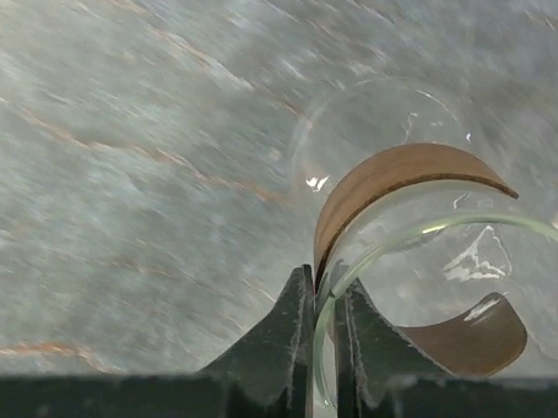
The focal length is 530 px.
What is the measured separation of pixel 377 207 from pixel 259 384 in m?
0.085

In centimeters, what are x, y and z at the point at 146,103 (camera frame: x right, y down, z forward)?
(-5.6, -4.5, 23.5)

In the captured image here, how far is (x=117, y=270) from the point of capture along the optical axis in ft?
0.876

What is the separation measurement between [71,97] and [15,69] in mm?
24

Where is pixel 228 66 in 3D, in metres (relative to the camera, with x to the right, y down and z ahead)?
(-0.021, -0.060, 0.228)

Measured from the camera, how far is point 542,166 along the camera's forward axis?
0.242 meters

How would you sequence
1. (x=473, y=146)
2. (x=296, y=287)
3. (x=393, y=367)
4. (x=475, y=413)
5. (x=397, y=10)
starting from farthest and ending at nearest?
(x=473, y=146) → (x=397, y=10) → (x=296, y=287) → (x=393, y=367) → (x=475, y=413)

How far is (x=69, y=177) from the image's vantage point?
0.249m

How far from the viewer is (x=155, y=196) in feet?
0.826

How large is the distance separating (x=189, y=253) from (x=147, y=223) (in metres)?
0.024

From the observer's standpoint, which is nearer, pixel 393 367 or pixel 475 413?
pixel 475 413

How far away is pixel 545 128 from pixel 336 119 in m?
0.097

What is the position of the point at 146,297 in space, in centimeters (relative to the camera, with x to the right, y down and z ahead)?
(-6.5, 4.4, 27.3)

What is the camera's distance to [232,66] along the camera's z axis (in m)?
0.228

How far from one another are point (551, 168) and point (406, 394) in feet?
0.801

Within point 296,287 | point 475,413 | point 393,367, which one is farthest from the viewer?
point 296,287

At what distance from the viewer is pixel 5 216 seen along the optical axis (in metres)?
0.257

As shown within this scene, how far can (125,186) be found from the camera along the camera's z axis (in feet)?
0.820

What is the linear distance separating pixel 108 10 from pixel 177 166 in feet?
0.226

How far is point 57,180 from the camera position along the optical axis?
0.250 metres

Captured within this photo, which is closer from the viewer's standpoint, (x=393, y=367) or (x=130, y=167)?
(x=393, y=367)

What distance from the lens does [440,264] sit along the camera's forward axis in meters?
0.258

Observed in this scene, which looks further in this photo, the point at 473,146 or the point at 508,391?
the point at 473,146
